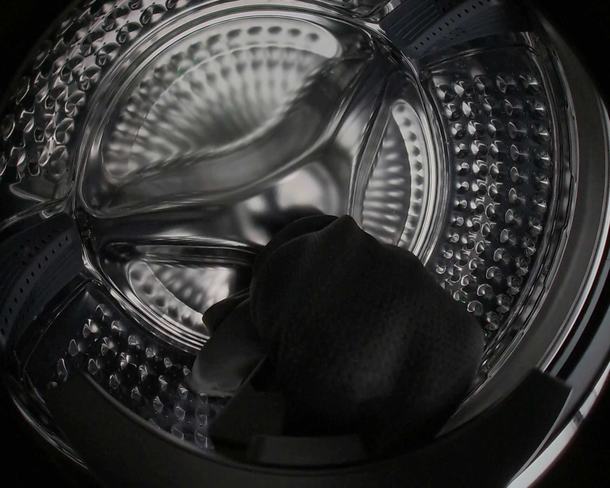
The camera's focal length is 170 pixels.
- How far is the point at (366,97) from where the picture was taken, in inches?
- 5.1in
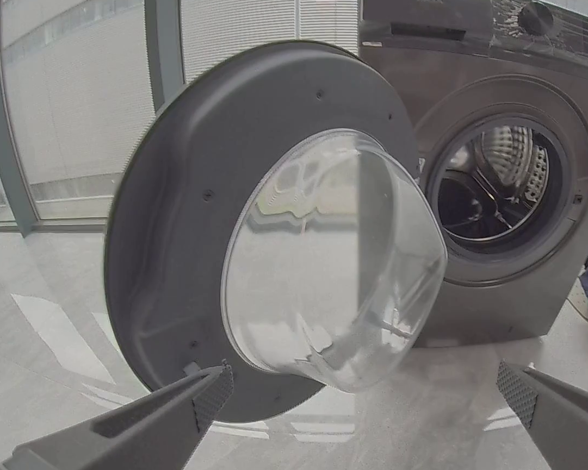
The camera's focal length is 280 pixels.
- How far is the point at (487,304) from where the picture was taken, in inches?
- 22.3in
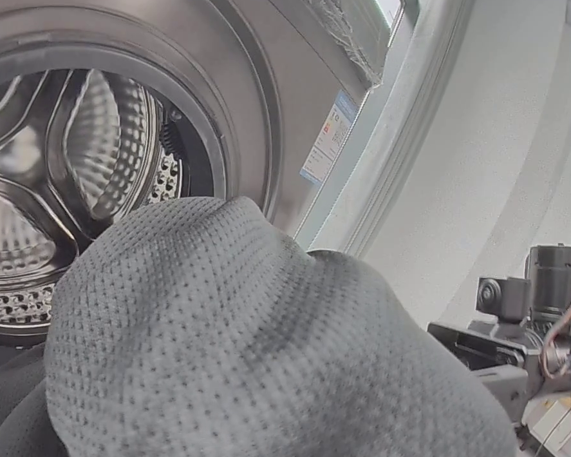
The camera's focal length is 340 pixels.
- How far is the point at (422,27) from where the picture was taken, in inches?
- 72.9in
